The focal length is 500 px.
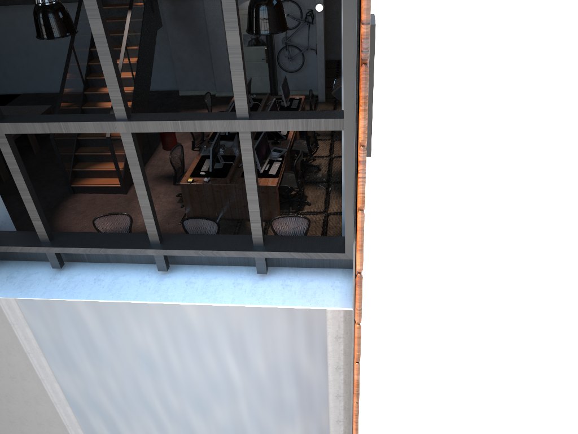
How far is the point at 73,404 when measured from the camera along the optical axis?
15.3 feet

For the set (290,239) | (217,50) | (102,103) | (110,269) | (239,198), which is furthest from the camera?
(217,50)

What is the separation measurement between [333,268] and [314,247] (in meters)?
0.28

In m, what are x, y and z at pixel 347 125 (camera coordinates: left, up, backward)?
(-0.28, 0.43, -2.35)

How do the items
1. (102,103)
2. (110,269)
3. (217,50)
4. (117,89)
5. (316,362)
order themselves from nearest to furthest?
(117,89) → (110,269) → (316,362) → (102,103) → (217,50)

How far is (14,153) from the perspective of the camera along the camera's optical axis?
2.73 metres

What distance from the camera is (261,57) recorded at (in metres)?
13.7

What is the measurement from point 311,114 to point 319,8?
418 inches

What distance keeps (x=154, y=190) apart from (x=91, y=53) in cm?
350

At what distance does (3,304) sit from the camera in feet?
13.0

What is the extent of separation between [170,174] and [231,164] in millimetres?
2010

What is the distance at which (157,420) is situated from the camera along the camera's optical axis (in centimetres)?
467

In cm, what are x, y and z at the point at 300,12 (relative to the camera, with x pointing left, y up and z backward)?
(-29, 512, -1256)

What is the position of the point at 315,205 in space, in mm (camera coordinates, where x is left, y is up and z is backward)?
(-491, 217, -9368)

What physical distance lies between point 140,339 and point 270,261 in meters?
1.60

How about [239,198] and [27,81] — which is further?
[27,81]

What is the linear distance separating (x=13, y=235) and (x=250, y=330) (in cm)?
175

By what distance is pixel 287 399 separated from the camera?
4.27m

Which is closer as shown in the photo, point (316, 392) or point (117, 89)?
point (117, 89)

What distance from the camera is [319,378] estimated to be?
406 centimetres

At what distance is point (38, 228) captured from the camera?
3.00m

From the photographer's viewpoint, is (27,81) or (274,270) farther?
(27,81)

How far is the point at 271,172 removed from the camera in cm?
895
